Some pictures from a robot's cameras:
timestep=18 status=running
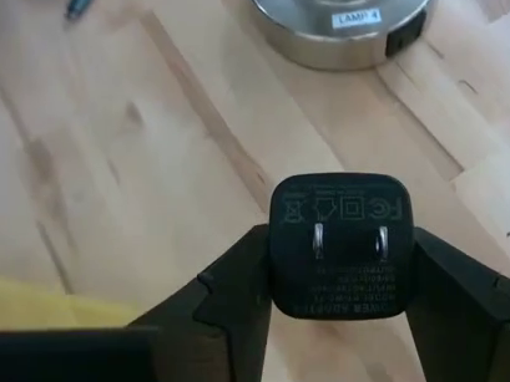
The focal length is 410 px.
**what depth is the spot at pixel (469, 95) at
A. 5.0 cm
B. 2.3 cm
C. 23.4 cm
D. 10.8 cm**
C

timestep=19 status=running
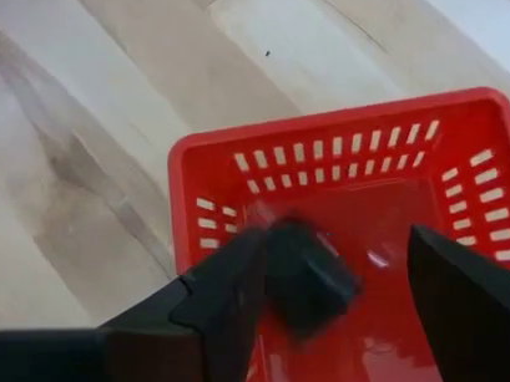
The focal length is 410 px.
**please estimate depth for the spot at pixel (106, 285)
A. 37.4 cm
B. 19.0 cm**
B

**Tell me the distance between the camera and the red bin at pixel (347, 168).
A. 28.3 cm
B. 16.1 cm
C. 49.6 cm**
B

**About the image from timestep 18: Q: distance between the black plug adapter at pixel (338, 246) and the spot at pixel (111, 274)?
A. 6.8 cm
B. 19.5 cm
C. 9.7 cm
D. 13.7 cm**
B

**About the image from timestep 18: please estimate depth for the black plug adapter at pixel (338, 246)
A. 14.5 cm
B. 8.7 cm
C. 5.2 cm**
B

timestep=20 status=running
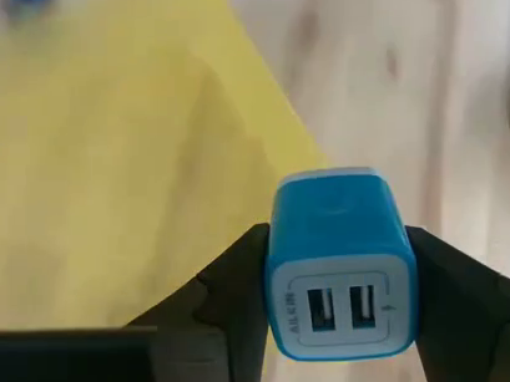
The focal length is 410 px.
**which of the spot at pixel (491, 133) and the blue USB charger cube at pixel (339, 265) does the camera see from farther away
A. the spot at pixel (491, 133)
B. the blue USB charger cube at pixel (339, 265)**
A

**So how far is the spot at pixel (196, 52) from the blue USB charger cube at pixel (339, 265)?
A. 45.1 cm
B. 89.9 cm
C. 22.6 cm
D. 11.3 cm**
C

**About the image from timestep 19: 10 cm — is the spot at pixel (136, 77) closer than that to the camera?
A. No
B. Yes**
A

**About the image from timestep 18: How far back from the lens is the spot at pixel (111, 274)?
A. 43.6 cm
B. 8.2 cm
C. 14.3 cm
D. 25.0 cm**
D

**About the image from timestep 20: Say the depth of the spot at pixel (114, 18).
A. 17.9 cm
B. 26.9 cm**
B

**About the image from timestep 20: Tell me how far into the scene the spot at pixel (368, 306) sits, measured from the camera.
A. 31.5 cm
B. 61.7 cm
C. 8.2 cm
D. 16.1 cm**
C

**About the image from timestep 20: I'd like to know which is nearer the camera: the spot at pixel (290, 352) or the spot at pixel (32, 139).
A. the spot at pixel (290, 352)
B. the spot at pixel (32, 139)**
A

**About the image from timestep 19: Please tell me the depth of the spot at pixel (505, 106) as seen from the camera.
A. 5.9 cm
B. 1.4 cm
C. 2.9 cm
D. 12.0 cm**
D

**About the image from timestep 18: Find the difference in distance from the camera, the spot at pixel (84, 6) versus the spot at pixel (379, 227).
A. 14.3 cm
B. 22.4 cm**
B

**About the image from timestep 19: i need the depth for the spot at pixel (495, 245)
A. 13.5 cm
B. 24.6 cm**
A

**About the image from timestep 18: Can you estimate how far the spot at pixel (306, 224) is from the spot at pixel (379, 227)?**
1.6 cm

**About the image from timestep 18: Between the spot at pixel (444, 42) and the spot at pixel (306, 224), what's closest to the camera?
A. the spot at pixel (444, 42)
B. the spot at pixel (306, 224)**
B

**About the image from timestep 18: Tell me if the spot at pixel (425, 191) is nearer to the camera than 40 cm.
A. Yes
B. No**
A

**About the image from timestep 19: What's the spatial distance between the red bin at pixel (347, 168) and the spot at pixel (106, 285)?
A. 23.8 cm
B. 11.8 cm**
B

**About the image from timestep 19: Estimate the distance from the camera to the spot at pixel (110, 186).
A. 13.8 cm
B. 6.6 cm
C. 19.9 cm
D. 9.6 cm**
C

